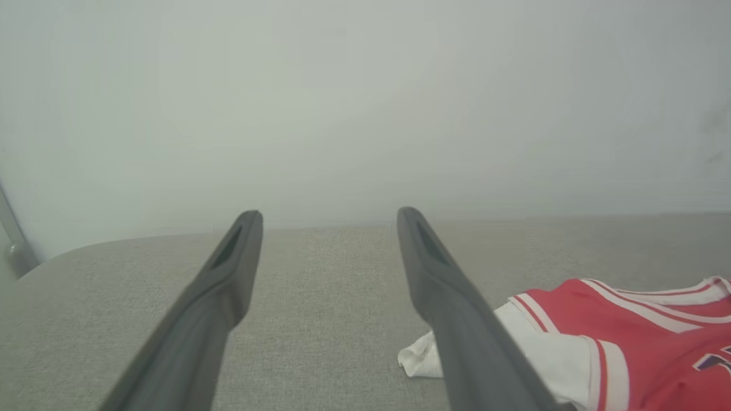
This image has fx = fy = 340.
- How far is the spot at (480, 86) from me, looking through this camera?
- 58.4 cm.
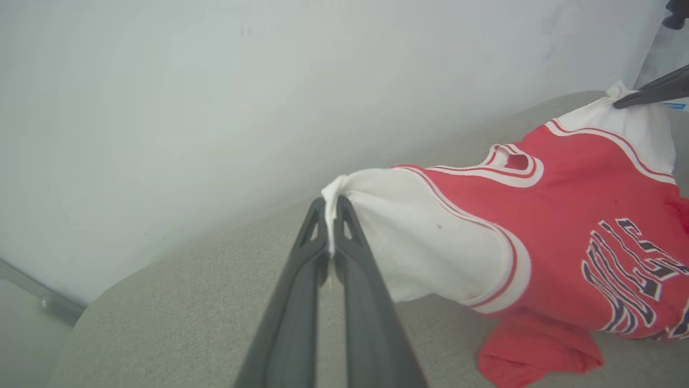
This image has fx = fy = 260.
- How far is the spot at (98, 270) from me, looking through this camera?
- 58.6 cm.
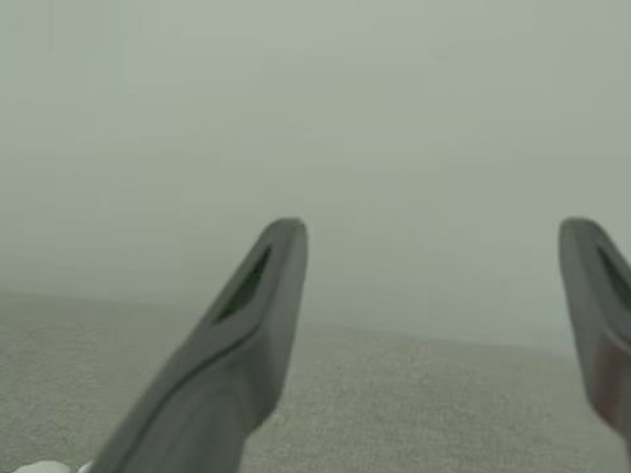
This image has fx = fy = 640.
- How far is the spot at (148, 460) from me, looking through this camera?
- 7.3 cm.
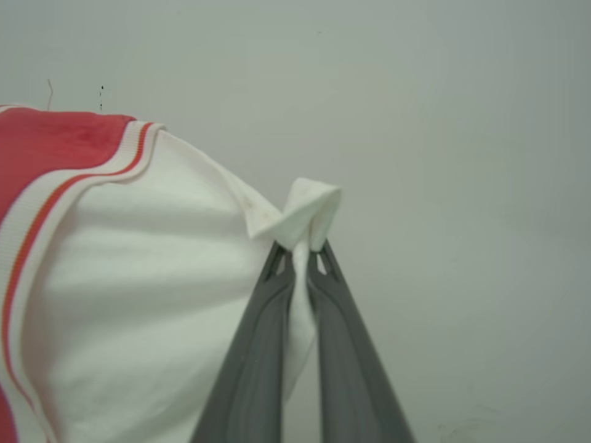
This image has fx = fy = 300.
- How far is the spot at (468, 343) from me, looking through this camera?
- 43.7 cm.
